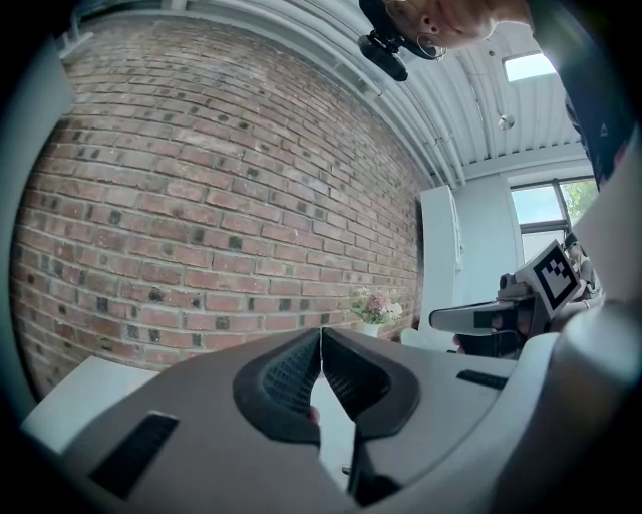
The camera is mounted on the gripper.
Identify the one closer to the camera: the point at (419,269) or the point at (396,237).
[a] the point at (396,237)
[b] the point at (419,269)
[a]
Is the point at (428,208) nearer to the point the photo was taken from than the point at (451,256)?
[a] No
[b] Yes
[a]
The point at (318,392) — depth?
[a] 89.3 cm
[b] 36.6 cm
[c] 57.1 cm
[d] 23.4 cm
[b]
how far away is the point at (457,263) from the camera in this shot
[a] 99.9 cm
[b] 67.6 cm
[a]
What distance separates the point at (409,311) from the camera?
[a] 218.3 cm
[b] 825.8 cm
[c] 112.3 cm
[d] 424.6 cm
[c]
I'd like to know the distance between the point at (457,263) and the point at (396,237).
[a] 61.4 cm
[b] 31.0 cm
[c] 121.5 cm
[a]
